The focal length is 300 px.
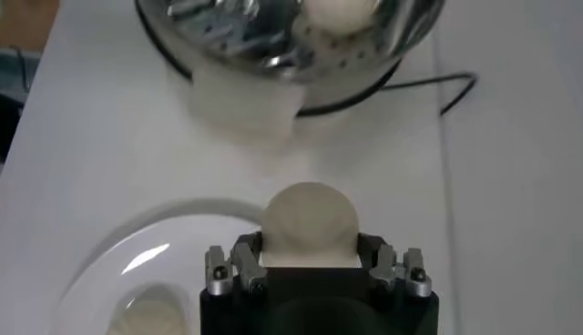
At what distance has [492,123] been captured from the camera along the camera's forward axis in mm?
496

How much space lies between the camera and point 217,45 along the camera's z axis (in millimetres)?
284

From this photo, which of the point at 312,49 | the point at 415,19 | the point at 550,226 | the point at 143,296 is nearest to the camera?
the point at 415,19

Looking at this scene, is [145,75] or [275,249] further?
[145,75]

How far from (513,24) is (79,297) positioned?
802mm

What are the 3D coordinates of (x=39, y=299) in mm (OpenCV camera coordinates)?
(-282, 141, 331)

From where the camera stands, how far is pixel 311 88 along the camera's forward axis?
0.243 metres

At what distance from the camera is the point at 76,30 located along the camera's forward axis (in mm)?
420

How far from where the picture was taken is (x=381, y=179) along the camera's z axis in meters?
0.437

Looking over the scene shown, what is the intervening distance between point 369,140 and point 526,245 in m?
0.283

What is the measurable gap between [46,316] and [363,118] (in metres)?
0.465

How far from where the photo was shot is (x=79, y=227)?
0.356 metres

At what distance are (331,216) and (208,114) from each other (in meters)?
0.120

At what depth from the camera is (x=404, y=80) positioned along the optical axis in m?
0.491

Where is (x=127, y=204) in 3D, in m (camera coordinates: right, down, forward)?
(-0.207, 0.041, 0.372)

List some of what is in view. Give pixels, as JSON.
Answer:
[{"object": "dark cable", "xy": [455, 78]}]

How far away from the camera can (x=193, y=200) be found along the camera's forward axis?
0.386 m
